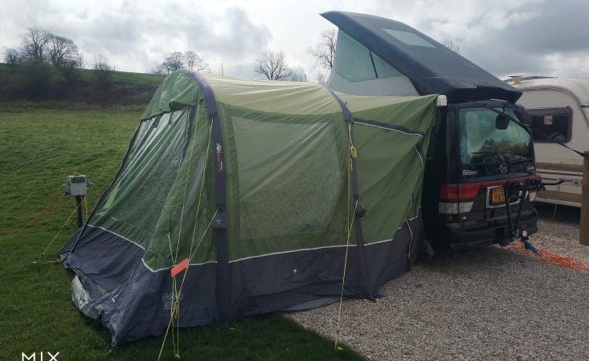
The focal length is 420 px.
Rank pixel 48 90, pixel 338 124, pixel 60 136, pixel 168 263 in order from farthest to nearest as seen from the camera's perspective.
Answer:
pixel 48 90, pixel 60 136, pixel 338 124, pixel 168 263

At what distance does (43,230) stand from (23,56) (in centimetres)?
4104

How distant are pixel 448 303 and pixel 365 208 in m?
1.33

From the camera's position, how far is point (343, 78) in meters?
7.17

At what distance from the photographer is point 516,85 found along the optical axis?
29.1 ft

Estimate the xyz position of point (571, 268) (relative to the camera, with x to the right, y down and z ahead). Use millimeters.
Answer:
(3638, 1161, 5484)

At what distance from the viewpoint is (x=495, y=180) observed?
209 inches

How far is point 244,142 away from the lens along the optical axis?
4199mm

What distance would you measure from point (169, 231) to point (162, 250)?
183 millimetres

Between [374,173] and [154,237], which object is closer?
[154,237]

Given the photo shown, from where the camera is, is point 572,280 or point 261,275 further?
point 572,280

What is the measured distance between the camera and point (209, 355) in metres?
3.38

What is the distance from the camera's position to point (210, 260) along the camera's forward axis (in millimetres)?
3918

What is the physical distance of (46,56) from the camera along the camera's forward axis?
1736 inches

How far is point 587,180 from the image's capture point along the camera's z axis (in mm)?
6324

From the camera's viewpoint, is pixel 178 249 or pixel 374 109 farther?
pixel 374 109

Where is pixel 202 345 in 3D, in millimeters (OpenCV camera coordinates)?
(-783, 1404, 3543)

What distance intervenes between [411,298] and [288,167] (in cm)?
197

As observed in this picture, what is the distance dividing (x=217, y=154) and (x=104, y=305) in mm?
1756

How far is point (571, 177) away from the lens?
780cm

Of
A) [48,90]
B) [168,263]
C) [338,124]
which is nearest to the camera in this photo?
[168,263]

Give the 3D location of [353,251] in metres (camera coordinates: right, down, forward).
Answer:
(0.64, 0.78, 4.55)

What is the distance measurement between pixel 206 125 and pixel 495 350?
3.29 m
